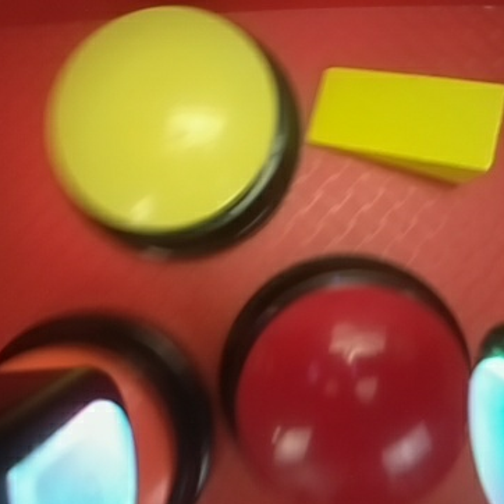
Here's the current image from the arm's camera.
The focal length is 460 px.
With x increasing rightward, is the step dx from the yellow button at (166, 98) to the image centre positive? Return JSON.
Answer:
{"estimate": "yes"}
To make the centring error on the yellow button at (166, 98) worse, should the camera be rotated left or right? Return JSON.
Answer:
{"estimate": "right"}
